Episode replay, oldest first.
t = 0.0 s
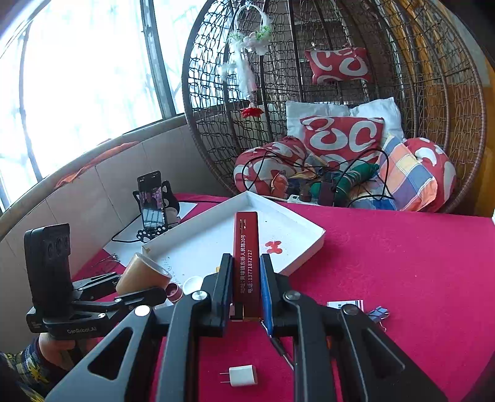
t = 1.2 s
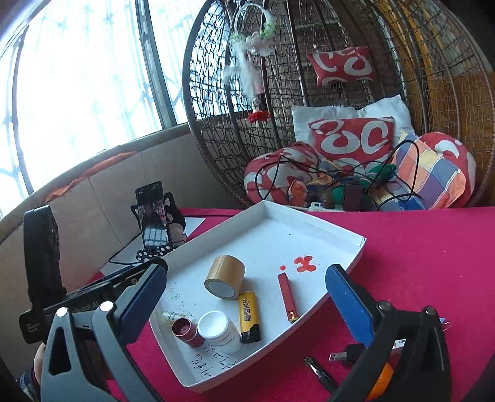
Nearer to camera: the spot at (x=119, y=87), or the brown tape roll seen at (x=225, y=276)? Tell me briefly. The brown tape roll seen at (x=225, y=276) is closer.
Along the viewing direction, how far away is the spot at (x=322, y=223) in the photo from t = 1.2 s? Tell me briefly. It's roughly 30.7 centimeters from the lens.
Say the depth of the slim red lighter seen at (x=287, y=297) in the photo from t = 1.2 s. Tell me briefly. 22.5 centimeters.
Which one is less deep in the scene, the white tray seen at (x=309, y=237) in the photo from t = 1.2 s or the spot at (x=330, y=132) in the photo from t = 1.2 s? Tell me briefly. The white tray seen at (x=309, y=237) in the photo from t = 1.2 s, it seems.
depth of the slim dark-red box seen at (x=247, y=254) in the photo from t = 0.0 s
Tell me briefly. Somewhere near 12.1 centimeters.
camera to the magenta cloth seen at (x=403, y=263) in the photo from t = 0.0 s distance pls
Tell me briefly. It's 23.7 centimeters away.
